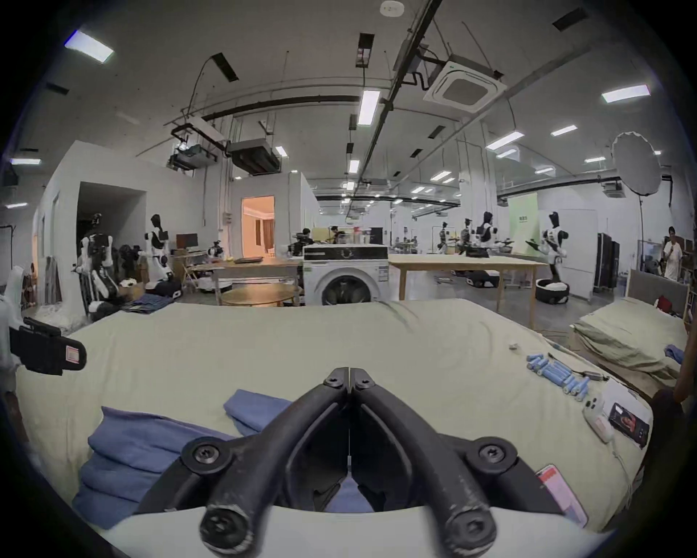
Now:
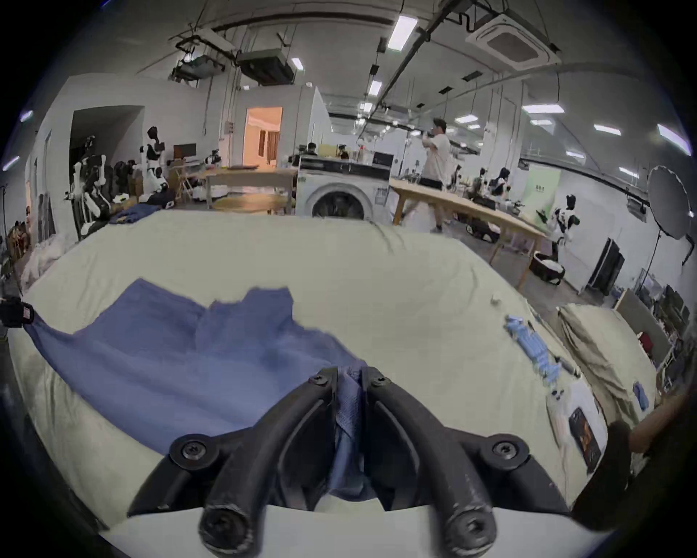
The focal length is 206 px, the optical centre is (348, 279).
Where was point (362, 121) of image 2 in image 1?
[347, 200]
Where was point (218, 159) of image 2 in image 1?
[220, 250]
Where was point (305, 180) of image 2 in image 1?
[311, 270]
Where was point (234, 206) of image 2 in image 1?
[244, 298]
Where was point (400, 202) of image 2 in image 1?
[402, 275]
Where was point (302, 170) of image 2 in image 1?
[306, 261]
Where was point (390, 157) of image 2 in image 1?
[379, 230]
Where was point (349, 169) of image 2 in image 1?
[350, 254]
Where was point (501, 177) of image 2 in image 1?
[486, 222]
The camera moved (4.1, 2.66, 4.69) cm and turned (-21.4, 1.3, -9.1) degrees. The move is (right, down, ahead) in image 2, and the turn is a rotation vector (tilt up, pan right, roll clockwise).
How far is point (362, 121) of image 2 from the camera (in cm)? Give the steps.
Match in image 1: (347, 200)
Lens distortion: too large to triangulate
Estimated depth ≈ 610.2 cm
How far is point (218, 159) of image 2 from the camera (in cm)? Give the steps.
Match in image 1: (220, 250)
Lens distortion: too large to triangulate
Estimated depth ≈ 280.4 cm
